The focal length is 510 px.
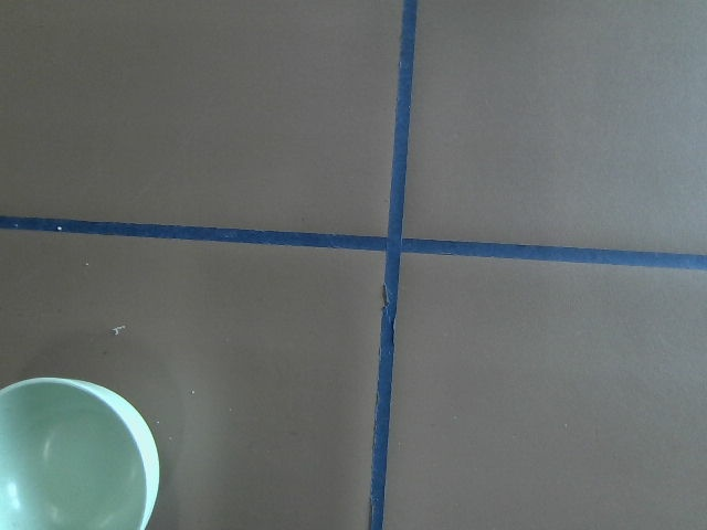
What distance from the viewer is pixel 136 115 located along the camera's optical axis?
38.5cm

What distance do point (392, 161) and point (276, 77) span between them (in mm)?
107

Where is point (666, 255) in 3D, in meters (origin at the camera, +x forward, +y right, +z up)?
(0.352, 0.215, 0.005)

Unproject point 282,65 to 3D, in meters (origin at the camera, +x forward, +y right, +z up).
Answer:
(0.378, -0.054, 0.147)

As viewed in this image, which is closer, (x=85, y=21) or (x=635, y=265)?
(x=635, y=265)

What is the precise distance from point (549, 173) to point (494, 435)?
0.615ft

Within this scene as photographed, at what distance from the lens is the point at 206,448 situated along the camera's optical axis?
14.60 inches

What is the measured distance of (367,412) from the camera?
0.362 metres

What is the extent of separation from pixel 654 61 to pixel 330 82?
229mm

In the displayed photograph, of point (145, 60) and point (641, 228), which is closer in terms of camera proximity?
point (641, 228)

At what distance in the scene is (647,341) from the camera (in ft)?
1.149

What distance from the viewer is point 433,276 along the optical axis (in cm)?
36.3

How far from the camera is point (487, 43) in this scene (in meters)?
0.367

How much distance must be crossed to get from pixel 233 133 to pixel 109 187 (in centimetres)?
10.2

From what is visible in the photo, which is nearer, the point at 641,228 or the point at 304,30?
the point at 641,228

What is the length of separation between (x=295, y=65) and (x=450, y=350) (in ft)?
0.775

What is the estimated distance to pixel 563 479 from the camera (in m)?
0.350

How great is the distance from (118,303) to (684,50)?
17.54 inches

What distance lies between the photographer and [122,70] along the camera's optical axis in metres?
0.388

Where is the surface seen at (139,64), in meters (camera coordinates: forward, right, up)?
(0.387, -0.163, 0.151)

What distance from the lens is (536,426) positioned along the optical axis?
1.159ft
